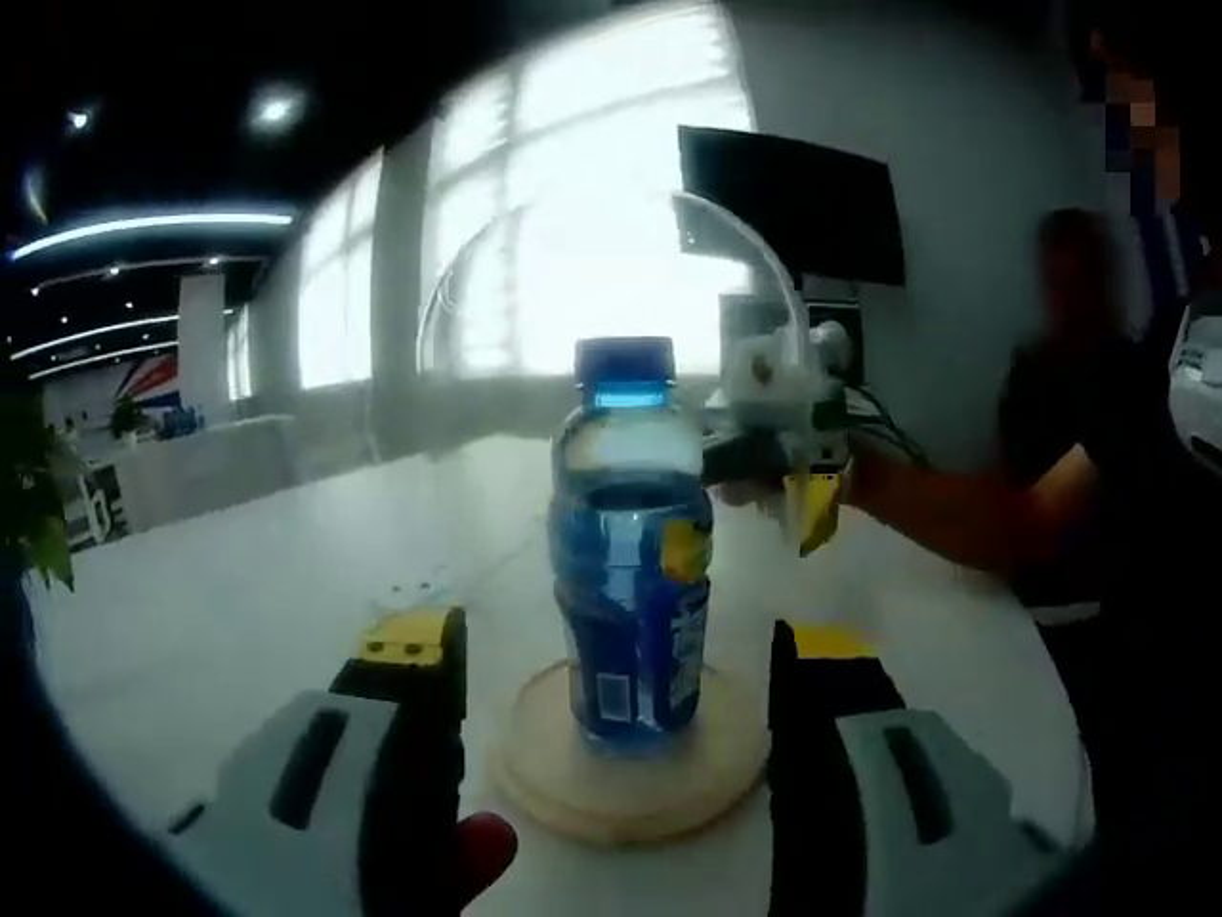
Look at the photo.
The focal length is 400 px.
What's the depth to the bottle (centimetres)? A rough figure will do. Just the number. 14
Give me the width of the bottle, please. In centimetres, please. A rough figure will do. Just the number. 6
